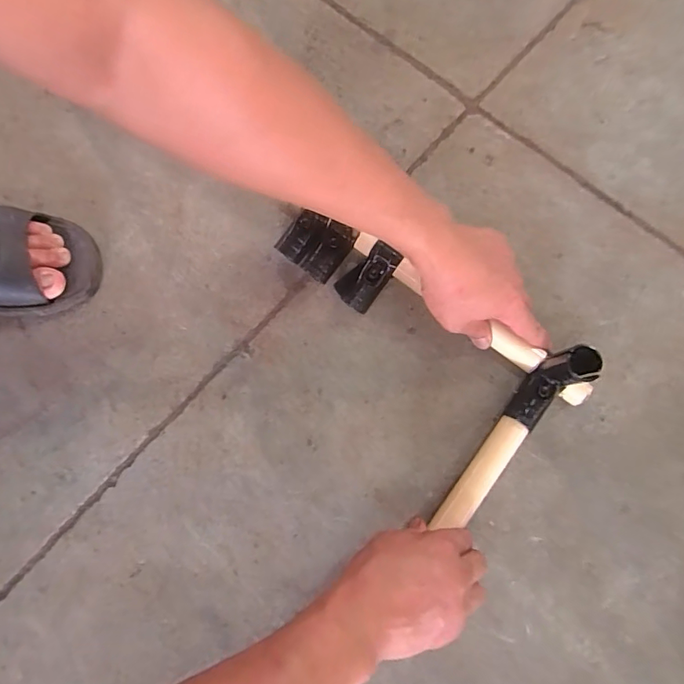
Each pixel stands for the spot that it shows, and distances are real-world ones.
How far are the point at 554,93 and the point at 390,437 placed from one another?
449 millimetres

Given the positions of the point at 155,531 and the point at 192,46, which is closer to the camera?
the point at 192,46

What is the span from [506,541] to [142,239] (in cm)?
49.9

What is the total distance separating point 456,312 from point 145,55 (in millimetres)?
286

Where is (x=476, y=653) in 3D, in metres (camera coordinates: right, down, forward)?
(0.128, 0.296, 0.443)

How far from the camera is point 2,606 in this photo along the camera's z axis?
1.463 ft

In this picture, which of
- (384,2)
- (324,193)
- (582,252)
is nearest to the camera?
(324,193)

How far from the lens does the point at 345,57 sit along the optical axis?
21.89 inches

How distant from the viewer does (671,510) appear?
0.473m

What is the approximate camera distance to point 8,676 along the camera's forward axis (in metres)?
0.435

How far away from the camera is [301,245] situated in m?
0.479

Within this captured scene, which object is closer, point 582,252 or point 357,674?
point 357,674

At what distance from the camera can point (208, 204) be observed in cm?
52.1

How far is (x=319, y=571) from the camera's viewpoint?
0.449m

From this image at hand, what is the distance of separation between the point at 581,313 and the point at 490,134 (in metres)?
0.229

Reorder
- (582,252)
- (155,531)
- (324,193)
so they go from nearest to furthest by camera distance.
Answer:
(324,193) → (155,531) → (582,252)

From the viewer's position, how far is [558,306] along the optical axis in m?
0.512

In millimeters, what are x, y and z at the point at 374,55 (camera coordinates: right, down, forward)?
(39, -344, 560)

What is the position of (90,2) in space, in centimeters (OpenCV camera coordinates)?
(-11.5, -15.5, 21.2)

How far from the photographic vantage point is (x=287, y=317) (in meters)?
0.498

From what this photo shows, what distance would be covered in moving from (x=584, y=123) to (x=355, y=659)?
1.941ft

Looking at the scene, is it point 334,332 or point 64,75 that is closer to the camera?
point 64,75

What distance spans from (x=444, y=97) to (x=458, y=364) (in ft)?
1.039
